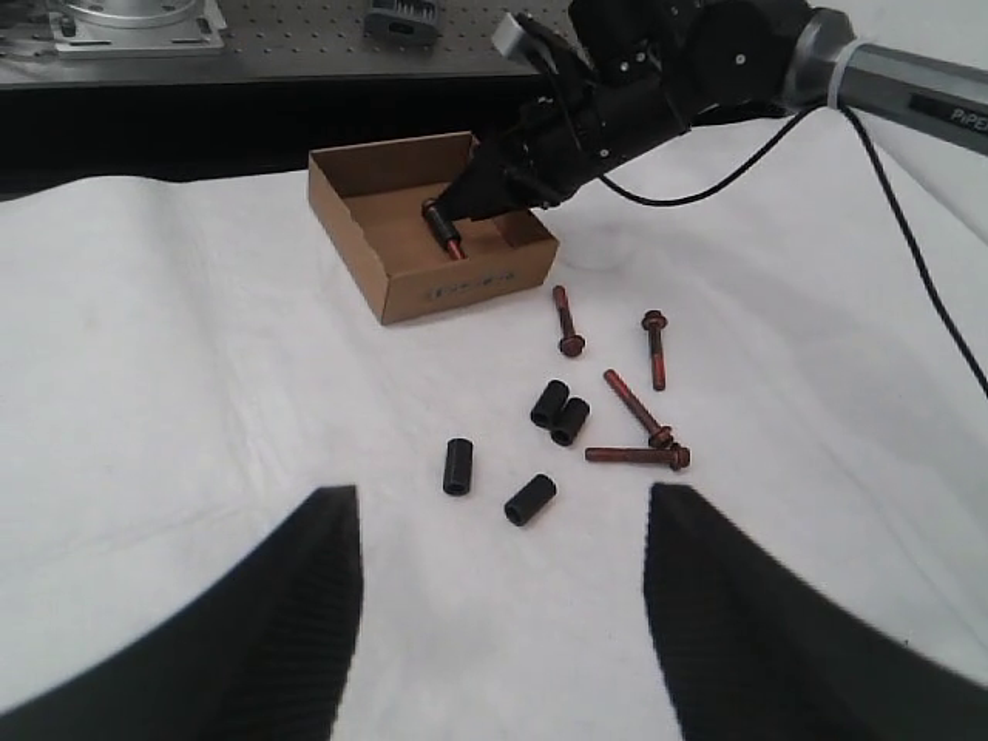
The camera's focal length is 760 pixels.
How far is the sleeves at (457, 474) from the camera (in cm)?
49.3
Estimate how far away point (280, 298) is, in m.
0.58
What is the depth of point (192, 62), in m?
0.65
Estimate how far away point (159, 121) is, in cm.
64.4
